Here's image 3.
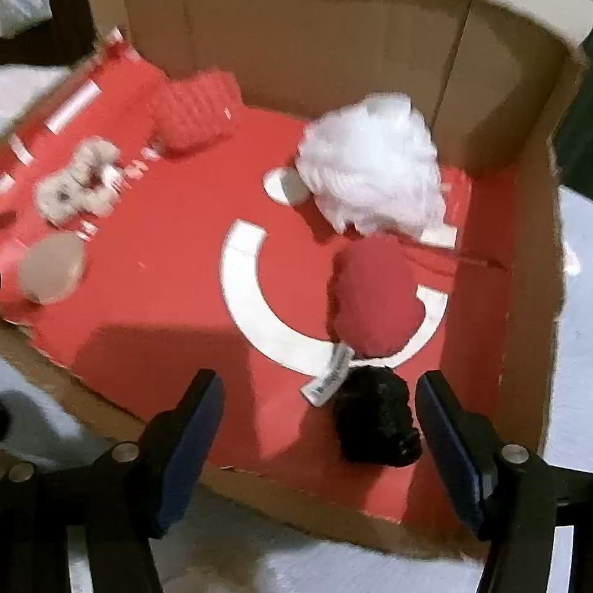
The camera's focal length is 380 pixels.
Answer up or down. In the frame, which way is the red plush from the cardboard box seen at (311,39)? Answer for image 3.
Down
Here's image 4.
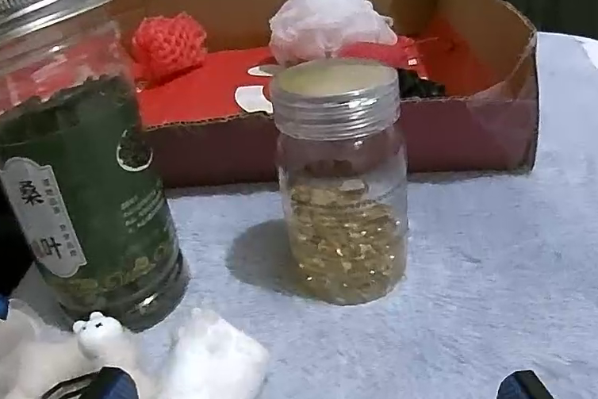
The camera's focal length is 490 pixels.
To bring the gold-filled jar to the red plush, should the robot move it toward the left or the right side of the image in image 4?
Left
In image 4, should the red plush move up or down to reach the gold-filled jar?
Down
